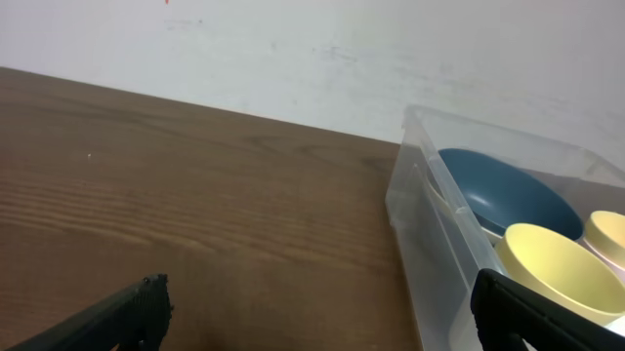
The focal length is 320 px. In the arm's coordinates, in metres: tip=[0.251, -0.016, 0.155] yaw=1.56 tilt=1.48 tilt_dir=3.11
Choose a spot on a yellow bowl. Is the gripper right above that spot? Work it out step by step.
Yellow bowl: pixel (604, 229)
Going straight down, the gripper lands: below the image
Offset right in the image ≈ 0.295 m
Offset up in the image ≈ 0.167 m
Image right, in the arm's axes = (cos(yaw), sin(yaw)) = (cos(1.56), sin(1.56)) = (0.011, 1.000)
Image up, in the arm's axes = (-sin(yaw), cos(yaw)) = (-1.000, 0.011)
Move = offset right × image right + offset up × image up = 0.295 × (0.011, 1.000) + 0.167 × (-1.000, 0.011) = (-0.164, 0.297) m
Goal = tip + move = (0.251, -0.016) + (-0.164, 0.297) = (0.087, 0.281) m
Length of the move = √((-0.164)² + 0.297²) = 0.339 m
Lined up (within 0.02 m)? 0.339 ≥ 0.02, so no
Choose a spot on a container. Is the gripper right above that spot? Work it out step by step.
Container: pixel (445, 249)
Going straight down, the gripper lands: below the image
Offset right in the image ≈ 0.122 m
Offset up in the image ≈ 0.116 m
Image right, in the arm's axes = (cos(yaw), sin(yaw)) = (cos(1.56), sin(1.56)) = (0.011, 1.000)
Image up, in the arm's axes = (-sin(yaw), cos(yaw)) = (-1.000, 0.011)
Move = offset right × image right + offset up × image up = 0.122 × (0.011, 1.000) + 0.116 × (-1.000, 0.011) = (-0.115, 0.123) m
Goal = tip + move = (0.251, -0.016) + (-0.115, 0.123) = (0.136, 0.107) m
Length of the move = √((-0.115)² + 0.123²) = 0.168 m
Lined up (within 0.02 m)? 0.168 ≥ 0.02, so no
